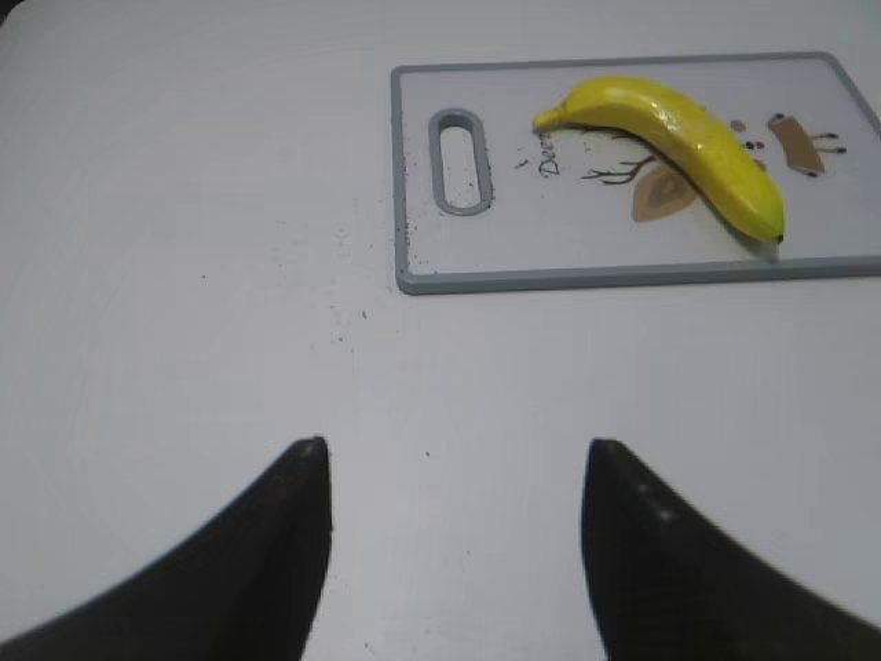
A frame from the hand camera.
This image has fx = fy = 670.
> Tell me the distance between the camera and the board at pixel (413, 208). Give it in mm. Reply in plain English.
Estimated at 464 millimetres.
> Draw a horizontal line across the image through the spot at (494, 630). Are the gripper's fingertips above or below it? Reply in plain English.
In the image, the gripper's fingertips are above the spot at (494, 630).
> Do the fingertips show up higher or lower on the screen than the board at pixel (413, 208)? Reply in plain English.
The fingertips are lower in the picture.
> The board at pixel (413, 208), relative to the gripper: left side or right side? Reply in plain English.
Left, judging by the image.
